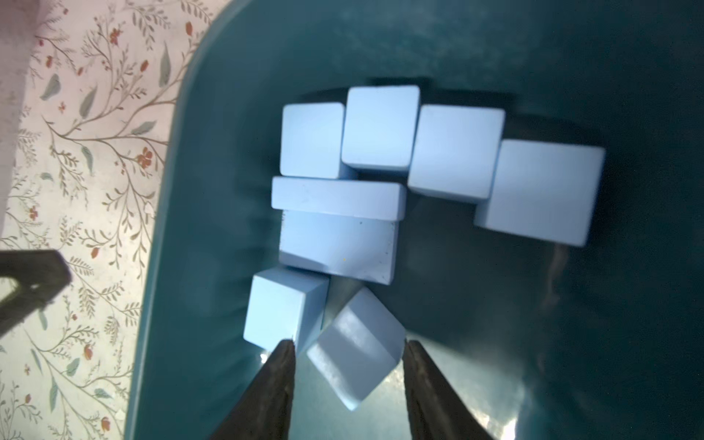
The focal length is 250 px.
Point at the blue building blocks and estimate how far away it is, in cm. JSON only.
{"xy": [381, 129], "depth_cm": 10.0}
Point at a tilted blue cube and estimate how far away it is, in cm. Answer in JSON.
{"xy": [358, 366], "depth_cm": 10.0}
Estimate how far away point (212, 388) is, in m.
0.125
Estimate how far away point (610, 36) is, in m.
0.068
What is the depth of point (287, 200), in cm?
11.5
